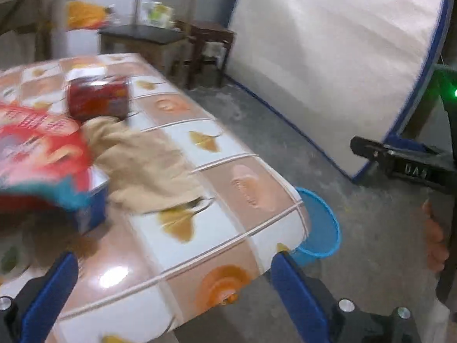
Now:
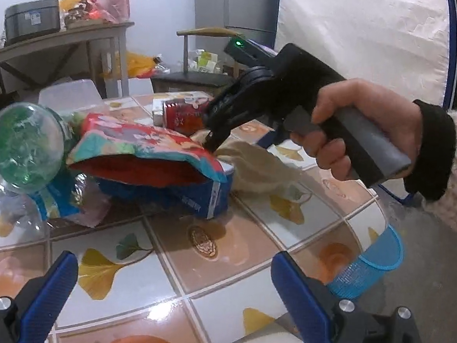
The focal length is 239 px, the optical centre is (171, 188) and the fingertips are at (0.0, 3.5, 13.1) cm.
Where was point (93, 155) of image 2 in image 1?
out of view
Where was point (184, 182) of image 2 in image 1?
[41, 209]
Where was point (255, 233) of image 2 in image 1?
[129, 252]
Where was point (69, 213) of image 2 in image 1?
out of view
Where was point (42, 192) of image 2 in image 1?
out of view
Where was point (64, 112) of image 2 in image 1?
out of view
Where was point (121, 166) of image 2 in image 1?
out of view
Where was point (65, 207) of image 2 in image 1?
out of view
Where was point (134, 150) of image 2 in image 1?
out of view
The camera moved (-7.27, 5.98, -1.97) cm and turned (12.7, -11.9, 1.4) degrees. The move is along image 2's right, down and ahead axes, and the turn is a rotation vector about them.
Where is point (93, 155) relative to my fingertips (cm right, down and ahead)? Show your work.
In image 1: out of view, so can't triangulate
Depth ≈ 16.5 cm
Right of the camera ≈ -5.6 cm
Down from the camera ≈ -2.4 cm
From the fingertips = (right, down, depth) - fingertips = (-5.6, -2.4, 16.5) - (0.0, 3.5, 13.1) = (-5.6, -5.9, 3.4) cm
Between the fingers? no
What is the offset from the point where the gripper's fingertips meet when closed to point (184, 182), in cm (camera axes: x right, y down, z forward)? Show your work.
In image 1: (41, 209)
Lens distortion: too large to triangulate
Depth ≈ 19.7 cm
Right of the camera = (x - centre x) × depth / focal length = (184 - 171) × 19.7 / 239 = 1.1 cm
Down from the camera = (y - centre y) × depth / focal length = (182 - 188) × 19.7 / 239 = -0.5 cm
From the fingertips = (right, down, depth) - fingertips = (1.1, -0.5, 19.7) - (0.0, 3.5, 13.1) = (1.1, -4.0, 6.6) cm
Between the fingers? no
